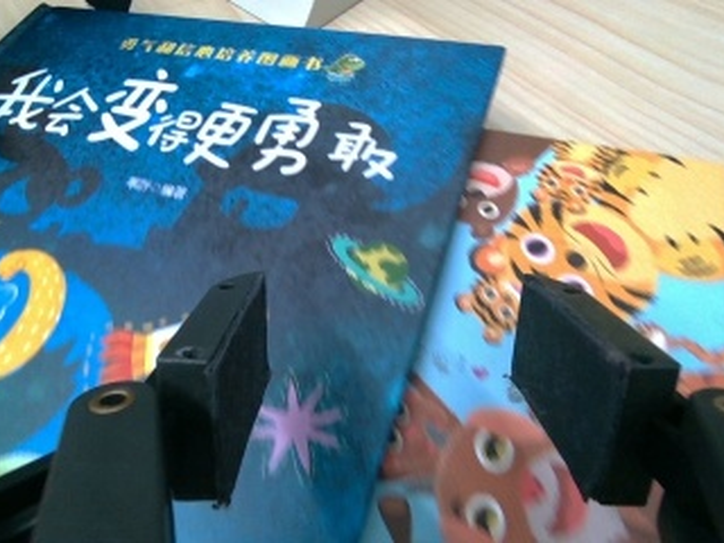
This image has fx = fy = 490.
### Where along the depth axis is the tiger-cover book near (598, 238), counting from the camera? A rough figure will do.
0.14 m

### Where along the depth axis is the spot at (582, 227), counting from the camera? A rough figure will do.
0.14 m

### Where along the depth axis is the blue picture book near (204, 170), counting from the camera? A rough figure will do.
0.16 m

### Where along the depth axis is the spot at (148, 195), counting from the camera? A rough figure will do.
0.15 m

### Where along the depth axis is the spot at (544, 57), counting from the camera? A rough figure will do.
0.22 m

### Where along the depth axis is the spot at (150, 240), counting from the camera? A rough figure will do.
0.14 m

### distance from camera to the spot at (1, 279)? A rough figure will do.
0.14 m

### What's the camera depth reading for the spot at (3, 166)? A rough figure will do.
0.17 m

